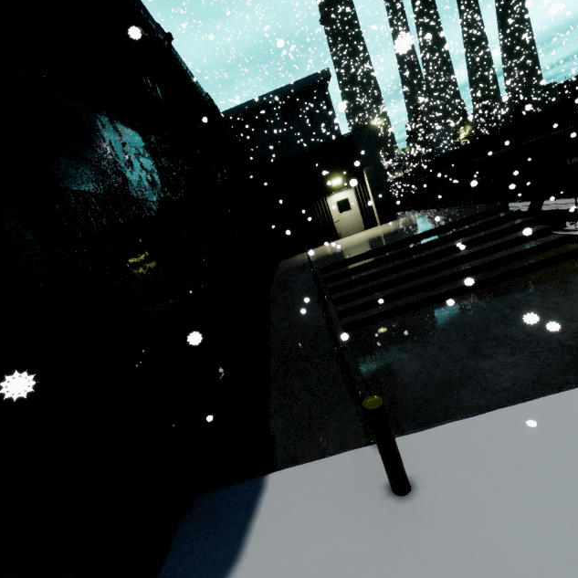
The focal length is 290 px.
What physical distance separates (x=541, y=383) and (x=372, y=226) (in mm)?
13064

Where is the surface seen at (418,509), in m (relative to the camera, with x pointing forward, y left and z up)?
(3.06, -1.36, -2.29)

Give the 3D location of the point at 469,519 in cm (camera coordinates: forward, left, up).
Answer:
(281, -174, -221)

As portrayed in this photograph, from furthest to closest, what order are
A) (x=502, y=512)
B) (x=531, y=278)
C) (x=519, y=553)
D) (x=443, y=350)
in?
(x=531, y=278), (x=443, y=350), (x=502, y=512), (x=519, y=553)

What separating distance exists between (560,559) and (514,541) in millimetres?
291

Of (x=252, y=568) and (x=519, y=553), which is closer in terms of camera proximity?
(x=519, y=553)

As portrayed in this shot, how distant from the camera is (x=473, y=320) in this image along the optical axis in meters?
6.34

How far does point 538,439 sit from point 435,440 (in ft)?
3.51

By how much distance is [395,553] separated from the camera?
108 inches

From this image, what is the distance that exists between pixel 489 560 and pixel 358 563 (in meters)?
1.13

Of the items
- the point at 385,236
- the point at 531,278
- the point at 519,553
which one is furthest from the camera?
the point at 385,236

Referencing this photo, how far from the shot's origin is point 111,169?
20.2ft

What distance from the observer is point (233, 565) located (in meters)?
3.16

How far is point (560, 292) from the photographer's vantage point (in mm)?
6162

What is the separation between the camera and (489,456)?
3.31 meters

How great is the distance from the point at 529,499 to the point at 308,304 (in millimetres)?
5930

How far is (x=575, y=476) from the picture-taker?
2841 mm

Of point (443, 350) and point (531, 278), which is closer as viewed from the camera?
point (443, 350)

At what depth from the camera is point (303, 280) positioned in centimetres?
972

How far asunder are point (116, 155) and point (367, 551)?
808 centimetres

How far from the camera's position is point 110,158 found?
6225mm

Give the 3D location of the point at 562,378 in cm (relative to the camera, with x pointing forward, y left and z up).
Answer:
(407, -381, -124)
